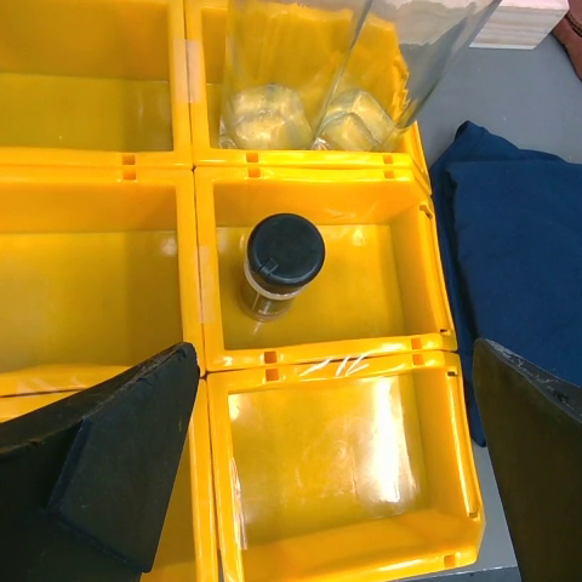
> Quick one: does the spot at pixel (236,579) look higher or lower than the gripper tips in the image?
The spot at pixel (236,579) is lower in the image.
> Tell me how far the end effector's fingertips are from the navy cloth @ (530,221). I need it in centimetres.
Roughly 29.8 cm.
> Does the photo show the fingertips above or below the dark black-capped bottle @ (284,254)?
In the photo, the fingertips are below the dark black-capped bottle @ (284,254).
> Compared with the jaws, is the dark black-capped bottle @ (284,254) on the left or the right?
For the dark black-capped bottle @ (284,254), it's left.
